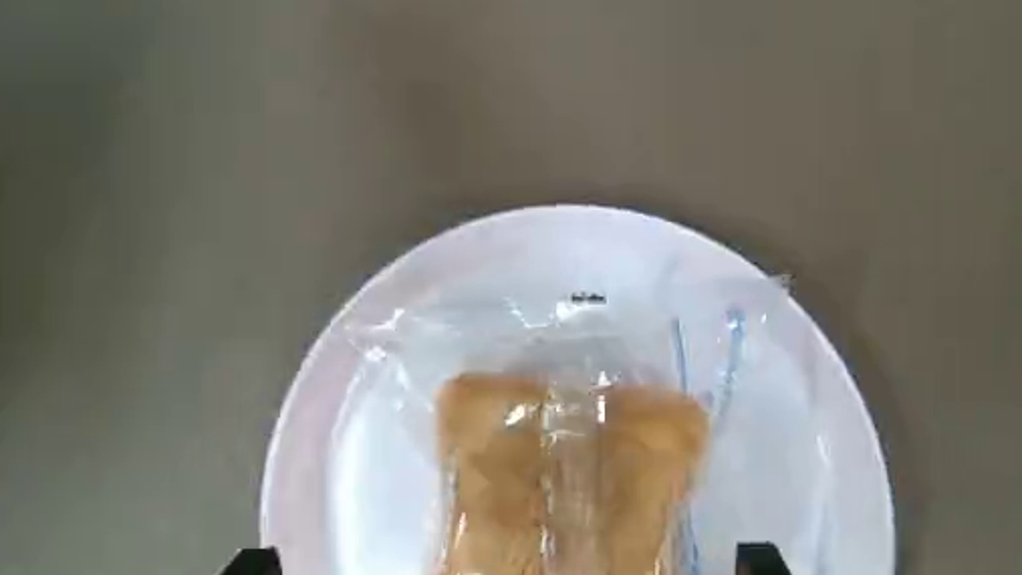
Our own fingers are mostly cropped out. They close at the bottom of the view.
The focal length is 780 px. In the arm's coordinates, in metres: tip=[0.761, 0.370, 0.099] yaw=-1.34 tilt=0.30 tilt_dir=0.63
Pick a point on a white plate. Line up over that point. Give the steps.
White plate: pixel (321, 491)
Going straight down, the gripper lands at: (561, 504)
Gap right in the picture ≈ -0.080 m
Gap up in the picture ≈ 0.002 m
Picture right, in the arm's axes = (cos(yaw), sin(yaw)) = (cos(-1.34), sin(-1.34)) = (0.229, -0.973)
Picture up, in the arm's axes = (-sin(yaw), cos(yaw)) = (0.973, 0.229)
Move = gap right × picture right + gap up × picture up = -0.080 × (0.229, -0.973) + 0.002 × (0.973, 0.229) = (-0.016, 0.078) m
Target = tip + move = (0.761, 0.370) + (-0.016, 0.078) = (0.745, 0.448) m
Distance to move = √((-0.016)² + 0.078²) = 0.080 m
Lined up to begin with (within 0.02 m)? 0.080 ≥ 0.02, so no
